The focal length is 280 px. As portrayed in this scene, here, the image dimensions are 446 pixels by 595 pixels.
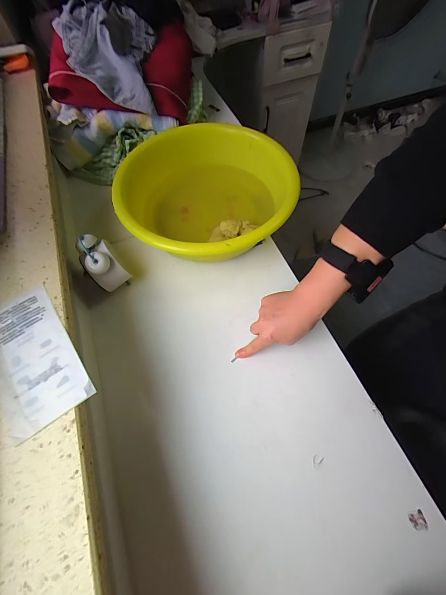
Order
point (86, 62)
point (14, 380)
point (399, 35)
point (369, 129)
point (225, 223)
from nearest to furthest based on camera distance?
point (14, 380)
point (225, 223)
point (86, 62)
point (399, 35)
point (369, 129)

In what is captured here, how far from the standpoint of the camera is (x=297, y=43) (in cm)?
115.3

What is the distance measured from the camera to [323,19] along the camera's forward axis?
1.116 metres

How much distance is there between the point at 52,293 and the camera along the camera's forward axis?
14.67 inches

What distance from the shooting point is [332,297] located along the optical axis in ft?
1.197

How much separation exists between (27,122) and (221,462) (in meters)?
0.741

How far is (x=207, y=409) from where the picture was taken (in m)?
0.439

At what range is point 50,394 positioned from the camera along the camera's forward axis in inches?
12.15

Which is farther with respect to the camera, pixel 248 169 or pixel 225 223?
pixel 248 169

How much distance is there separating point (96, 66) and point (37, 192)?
1.180 ft

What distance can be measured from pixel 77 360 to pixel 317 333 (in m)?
0.354

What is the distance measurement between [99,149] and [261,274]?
1.685ft

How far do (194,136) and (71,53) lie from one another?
341 mm

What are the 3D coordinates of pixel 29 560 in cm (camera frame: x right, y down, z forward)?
(-17.0, 23.2, 24.4)

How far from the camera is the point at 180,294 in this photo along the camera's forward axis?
54.1cm

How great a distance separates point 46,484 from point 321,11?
5.414 feet

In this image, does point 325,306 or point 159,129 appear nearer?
point 325,306

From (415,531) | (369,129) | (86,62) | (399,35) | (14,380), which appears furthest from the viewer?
(369,129)

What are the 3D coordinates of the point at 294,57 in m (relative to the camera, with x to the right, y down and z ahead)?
(0.311, -1.041, 1.195)

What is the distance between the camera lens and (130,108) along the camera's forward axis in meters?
0.625

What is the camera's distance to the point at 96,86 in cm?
59.8

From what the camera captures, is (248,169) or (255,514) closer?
(255,514)

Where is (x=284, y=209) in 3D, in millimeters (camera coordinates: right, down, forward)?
(106, -153, 480)
